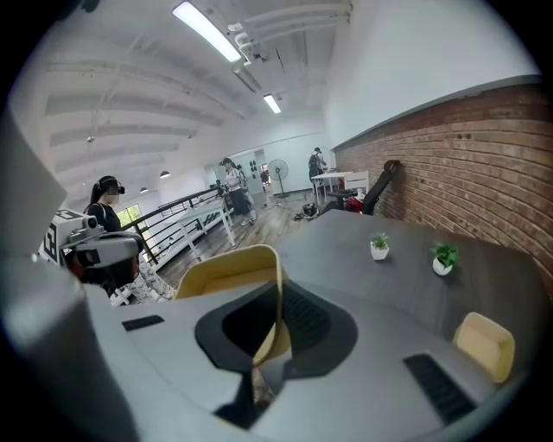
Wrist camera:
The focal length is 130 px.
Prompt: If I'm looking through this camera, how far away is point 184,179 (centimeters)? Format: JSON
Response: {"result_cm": 495.9}

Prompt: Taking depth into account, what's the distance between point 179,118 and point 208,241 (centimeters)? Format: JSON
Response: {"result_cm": 407.8}

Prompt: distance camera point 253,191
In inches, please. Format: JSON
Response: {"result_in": 213.9}

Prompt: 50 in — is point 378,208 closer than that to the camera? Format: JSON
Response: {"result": false}

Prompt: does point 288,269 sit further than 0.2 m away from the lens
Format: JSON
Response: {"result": true}

